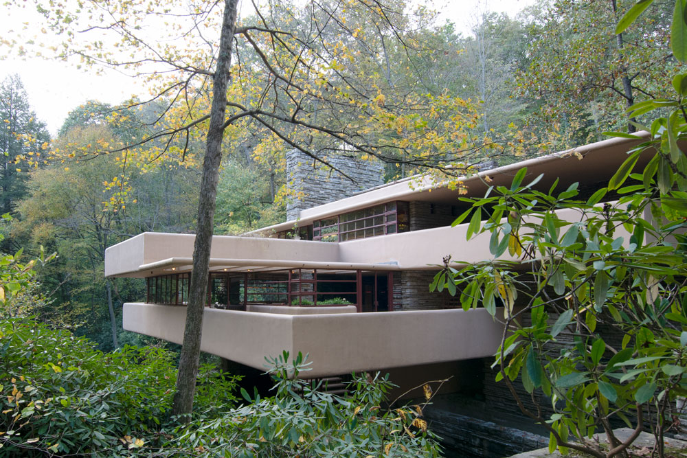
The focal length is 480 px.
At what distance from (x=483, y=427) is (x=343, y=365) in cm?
435

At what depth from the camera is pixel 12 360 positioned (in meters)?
4.09

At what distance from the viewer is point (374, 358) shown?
8414 millimetres

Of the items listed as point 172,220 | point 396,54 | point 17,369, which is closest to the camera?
point 17,369

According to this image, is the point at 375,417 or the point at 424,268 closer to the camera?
the point at 375,417

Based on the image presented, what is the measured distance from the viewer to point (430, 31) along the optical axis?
22594 millimetres

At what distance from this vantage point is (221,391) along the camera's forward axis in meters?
6.38

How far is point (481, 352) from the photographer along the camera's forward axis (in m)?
10.2

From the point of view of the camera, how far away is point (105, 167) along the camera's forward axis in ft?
81.9

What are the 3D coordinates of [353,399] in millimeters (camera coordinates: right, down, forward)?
(62, 1058, 2998)

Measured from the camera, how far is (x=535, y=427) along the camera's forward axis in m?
10.2

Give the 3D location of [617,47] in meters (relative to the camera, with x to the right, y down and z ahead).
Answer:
(7.18, -4.77, 12.66)

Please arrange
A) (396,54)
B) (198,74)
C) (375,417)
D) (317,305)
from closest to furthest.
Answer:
(375,417), (198,74), (317,305), (396,54)

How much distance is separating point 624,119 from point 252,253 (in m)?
10.5

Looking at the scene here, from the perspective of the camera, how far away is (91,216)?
82.2 feet

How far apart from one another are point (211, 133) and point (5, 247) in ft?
85.5

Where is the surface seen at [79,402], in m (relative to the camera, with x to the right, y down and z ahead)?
(-2.11, 1.38, 3.85)

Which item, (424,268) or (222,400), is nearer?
(222,400)

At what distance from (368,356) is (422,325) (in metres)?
1.39

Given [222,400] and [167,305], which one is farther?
[167,305]

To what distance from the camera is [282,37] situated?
1129 cm

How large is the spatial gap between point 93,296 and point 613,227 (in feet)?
93.5

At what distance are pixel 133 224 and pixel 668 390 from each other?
2935cm
